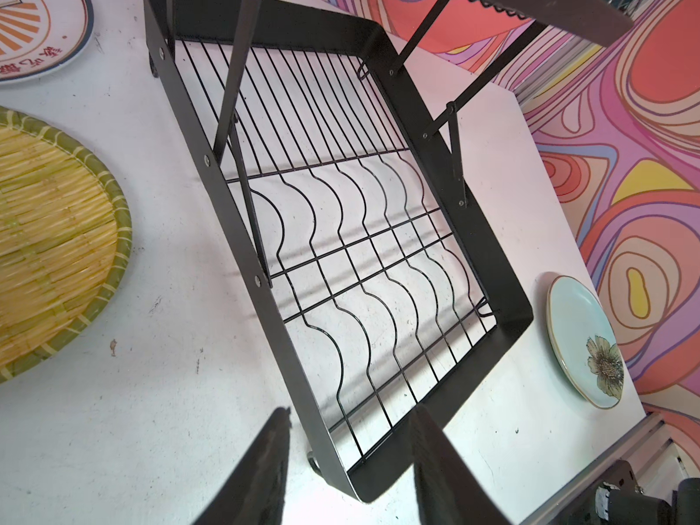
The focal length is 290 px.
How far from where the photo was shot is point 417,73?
52.9 cm

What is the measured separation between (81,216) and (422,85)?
1.714 feet

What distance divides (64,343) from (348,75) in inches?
15.99

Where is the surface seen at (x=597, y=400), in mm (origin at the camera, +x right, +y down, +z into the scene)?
(387, 201, 461)

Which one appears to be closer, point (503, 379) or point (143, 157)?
point (143, 157)

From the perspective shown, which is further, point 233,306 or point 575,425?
point 575,425

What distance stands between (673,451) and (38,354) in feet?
2.960

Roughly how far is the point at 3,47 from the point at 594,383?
785 millimetres

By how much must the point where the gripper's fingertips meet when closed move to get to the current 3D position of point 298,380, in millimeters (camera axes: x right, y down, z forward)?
(-35, 27, 111)

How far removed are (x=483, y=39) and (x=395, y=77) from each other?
1.268 feet

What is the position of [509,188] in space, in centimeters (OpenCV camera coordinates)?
(30.4, -13.3, 55.9)

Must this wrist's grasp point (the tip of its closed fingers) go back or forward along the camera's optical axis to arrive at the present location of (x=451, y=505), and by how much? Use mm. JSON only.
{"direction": "back", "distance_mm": 35}

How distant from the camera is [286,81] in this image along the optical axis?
0.347 meters

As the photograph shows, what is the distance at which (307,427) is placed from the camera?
0.222 m

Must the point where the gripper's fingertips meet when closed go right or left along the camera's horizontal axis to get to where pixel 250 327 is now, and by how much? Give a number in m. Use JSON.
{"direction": "left", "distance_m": 0.085}

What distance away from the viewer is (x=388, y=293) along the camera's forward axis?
12.73 inches

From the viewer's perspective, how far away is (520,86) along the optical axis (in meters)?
0.754

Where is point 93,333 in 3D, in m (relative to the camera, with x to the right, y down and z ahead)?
(-0.177, 0.046, 0.204)

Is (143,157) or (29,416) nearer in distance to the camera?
(29,416)

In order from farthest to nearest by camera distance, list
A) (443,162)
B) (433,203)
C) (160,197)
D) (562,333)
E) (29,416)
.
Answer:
1. (562,333)
2. (433,203)
3. (443,162)
4. (160,197)
5. (29,416)

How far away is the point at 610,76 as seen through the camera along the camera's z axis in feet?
2.051

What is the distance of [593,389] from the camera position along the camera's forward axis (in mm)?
469

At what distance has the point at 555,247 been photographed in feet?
1.889

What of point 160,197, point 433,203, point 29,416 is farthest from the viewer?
point 433,203

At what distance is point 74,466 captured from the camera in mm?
181

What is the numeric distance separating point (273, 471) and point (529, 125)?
3.085 ft

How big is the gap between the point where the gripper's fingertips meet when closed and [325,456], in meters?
0.138
